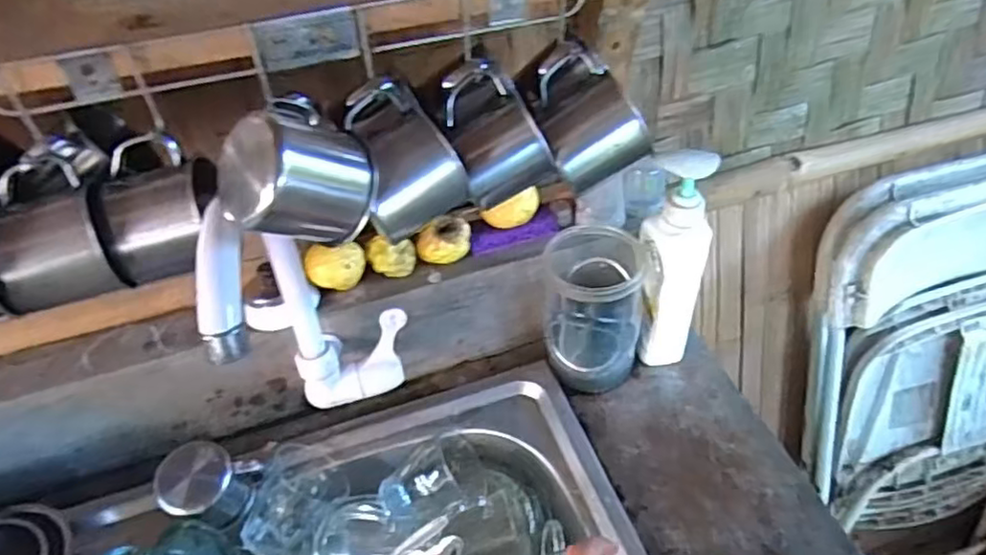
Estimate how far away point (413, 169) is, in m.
0.383
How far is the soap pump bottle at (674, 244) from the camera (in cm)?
63.1
